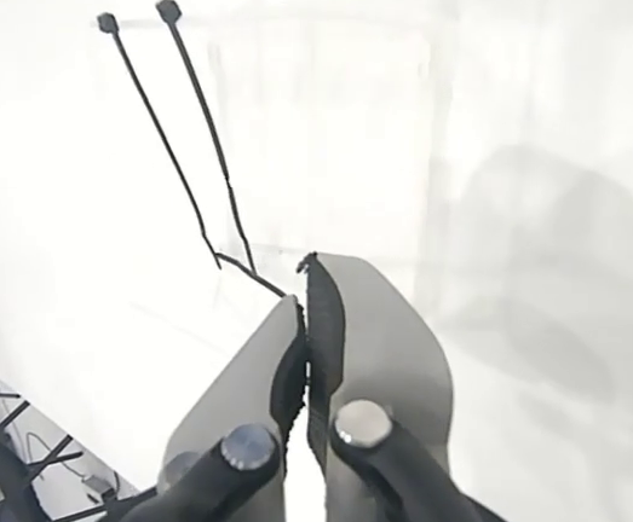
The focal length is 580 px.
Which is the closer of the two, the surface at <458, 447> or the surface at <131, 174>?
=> surface at <458, 447>
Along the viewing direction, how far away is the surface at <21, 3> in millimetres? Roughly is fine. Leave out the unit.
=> 283
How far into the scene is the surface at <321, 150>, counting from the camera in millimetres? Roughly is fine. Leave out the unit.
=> 177
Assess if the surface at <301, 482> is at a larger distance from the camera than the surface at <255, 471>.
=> yes
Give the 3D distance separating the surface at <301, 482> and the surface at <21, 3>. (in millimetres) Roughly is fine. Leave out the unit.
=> 273
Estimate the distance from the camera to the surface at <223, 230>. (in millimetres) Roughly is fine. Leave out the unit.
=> 225
